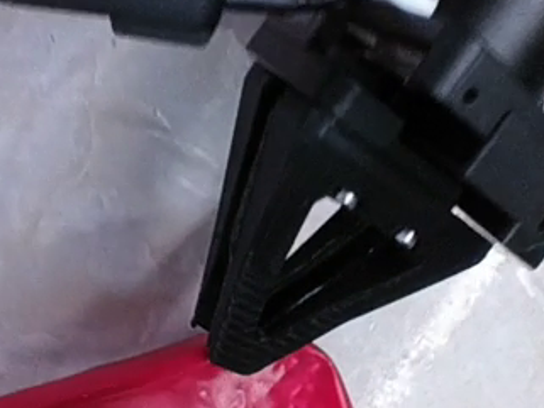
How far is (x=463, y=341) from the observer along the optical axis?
0.245 meters

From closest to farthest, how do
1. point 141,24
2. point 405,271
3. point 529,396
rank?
point 141,24
point 405,271
point 529,396

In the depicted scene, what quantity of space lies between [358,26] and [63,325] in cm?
16.5

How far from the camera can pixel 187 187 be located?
0.237 m

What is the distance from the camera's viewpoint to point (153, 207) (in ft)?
0.770

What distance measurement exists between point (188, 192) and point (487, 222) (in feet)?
0.436

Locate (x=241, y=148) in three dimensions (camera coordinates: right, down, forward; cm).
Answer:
(-0.9, -1.6, 17.2)

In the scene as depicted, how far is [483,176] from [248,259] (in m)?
0.061

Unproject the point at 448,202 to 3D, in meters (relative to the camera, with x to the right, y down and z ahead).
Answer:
(0.042, 0.000, 0.138)

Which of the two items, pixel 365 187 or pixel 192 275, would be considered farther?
pixel 192 275

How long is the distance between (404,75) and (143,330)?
0.516 ft

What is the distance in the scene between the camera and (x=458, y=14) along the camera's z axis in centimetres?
12.1

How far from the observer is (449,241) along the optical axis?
5.69 inches

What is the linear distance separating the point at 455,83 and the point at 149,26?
61 mm

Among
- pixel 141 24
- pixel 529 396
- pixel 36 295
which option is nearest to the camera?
pixel 141 24

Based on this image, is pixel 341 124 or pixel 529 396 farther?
pixel 529 396

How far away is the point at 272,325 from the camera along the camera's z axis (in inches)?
6.36

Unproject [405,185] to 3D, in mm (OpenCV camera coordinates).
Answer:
(30, -4, 133)

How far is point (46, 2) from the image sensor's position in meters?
0.110

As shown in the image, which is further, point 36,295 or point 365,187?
point 36,295

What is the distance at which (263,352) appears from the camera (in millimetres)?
162

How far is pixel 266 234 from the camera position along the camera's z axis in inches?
5.47

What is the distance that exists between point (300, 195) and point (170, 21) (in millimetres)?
47
